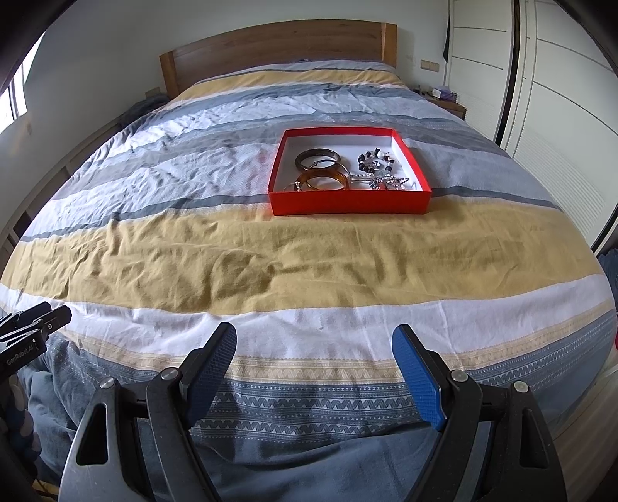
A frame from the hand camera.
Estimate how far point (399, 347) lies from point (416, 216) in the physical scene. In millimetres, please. 225 mm
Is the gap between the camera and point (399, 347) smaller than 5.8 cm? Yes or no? No
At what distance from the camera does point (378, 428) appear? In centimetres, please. 14.2 cm
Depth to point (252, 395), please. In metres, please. 0.155 m
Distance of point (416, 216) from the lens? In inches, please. 11.1 in
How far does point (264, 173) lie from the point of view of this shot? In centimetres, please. 36.2 cm
